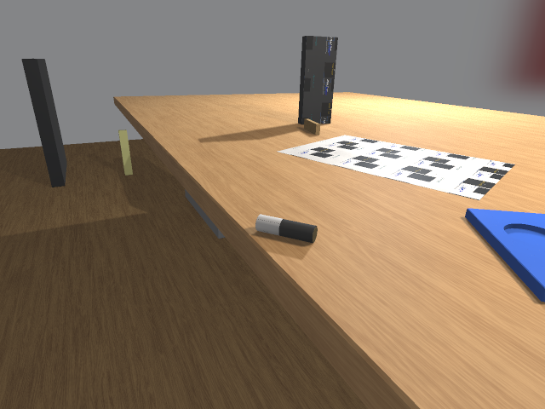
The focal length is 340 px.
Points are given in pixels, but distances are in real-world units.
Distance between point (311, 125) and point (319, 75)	0.15 meters
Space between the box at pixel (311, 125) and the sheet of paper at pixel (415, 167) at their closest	0.04 meters
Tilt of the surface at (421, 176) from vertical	90°
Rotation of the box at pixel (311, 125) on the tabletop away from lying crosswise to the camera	76°
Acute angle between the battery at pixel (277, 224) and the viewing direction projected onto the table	67°
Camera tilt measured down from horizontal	22°
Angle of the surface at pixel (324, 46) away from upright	0°
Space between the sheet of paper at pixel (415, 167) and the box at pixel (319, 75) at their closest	0.14 meters
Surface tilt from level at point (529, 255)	0°
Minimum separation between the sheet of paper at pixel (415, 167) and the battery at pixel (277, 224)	0.20 meters
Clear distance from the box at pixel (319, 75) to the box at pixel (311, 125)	0.05 meters
